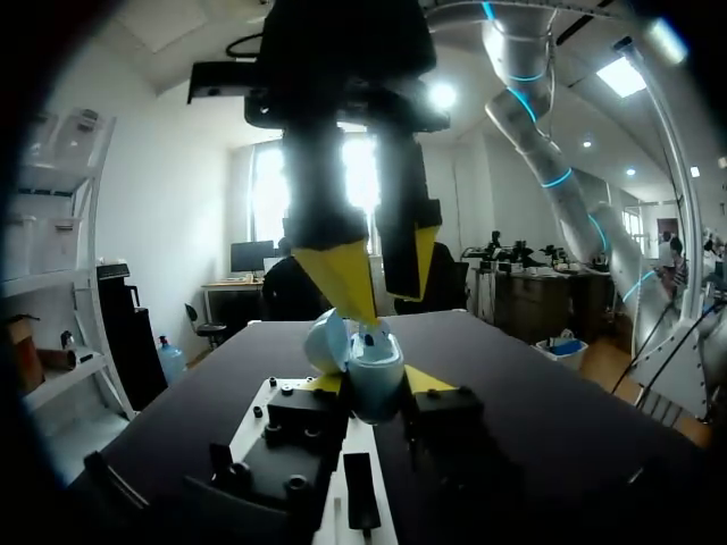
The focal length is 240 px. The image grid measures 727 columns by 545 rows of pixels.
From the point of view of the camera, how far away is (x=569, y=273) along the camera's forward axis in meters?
1.42

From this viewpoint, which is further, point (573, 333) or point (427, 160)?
point (427, 160)

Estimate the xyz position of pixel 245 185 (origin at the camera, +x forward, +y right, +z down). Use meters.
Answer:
(2.595, -1.651, -1.185)

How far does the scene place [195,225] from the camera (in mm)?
1940

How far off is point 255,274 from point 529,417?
2.65m

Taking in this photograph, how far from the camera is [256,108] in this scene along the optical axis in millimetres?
96

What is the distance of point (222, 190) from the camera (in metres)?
2.37

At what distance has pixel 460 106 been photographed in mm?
1979

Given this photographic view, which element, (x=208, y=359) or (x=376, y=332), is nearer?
(x=376, y=332)

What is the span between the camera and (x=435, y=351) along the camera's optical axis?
0.44 metres

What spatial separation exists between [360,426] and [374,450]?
0.138 ft

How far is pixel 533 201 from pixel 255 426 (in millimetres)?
3521

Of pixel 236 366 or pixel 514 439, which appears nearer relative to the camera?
pixel 514 439

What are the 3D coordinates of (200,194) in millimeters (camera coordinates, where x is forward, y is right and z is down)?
(1959, -1870, -894)

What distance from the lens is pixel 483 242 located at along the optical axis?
284.1 cm

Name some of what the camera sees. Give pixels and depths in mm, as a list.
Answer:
- case (373, 366): 92 mm

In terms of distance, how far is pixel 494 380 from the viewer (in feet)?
0.99

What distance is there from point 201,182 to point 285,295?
1754 mm
